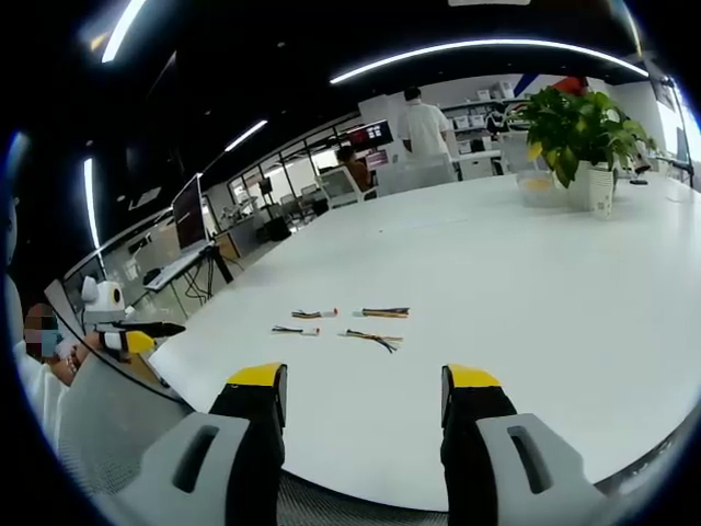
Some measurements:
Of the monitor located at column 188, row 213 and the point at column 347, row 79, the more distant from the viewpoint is the point at column 347, row 79.
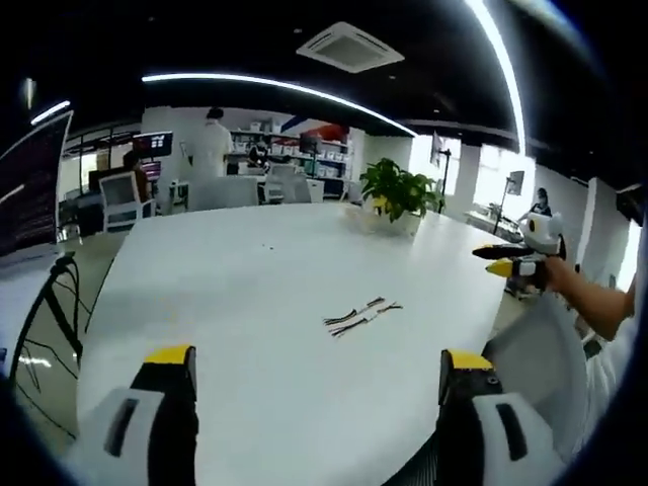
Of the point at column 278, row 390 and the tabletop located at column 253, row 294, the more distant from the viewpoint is the tabletop located at column 253, row 294.
